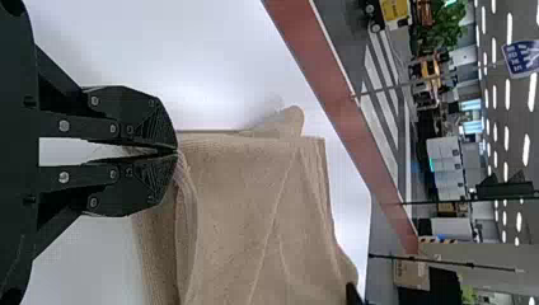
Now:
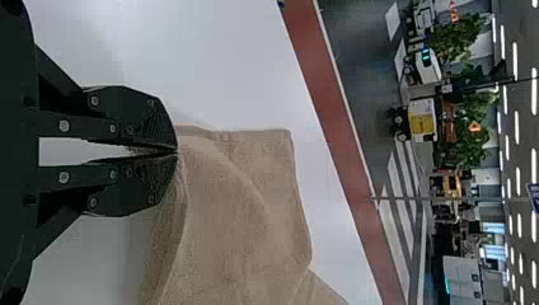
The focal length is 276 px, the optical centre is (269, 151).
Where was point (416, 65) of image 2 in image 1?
out of view
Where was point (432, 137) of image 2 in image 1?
[407, 21]
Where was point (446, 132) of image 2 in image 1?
[422, 16]
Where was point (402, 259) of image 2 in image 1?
[389, 151]
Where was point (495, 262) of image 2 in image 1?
[473, 136]
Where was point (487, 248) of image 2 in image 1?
[466, 125]
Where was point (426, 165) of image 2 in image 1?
[403, 54]
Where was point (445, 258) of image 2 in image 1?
[428, 141]
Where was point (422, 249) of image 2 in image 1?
[407, 138]
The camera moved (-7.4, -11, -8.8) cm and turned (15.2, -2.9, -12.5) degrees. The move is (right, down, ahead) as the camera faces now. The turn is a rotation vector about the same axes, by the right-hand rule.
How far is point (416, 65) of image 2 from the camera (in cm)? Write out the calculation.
Match in image 1: out of view, so can't triangulate
Depth ~ 643.4 cm
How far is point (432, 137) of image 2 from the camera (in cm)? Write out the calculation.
Match in image 1: (407, 21)
Lens distortion: small
Without the rotation = (407, 21) rotated by (-15.2, 2.9, 12.5) degrees = (431, 131)
Shift in y = 131 - 137 = -6 px, too small to triangulate
Depth ~ 492.5 cm
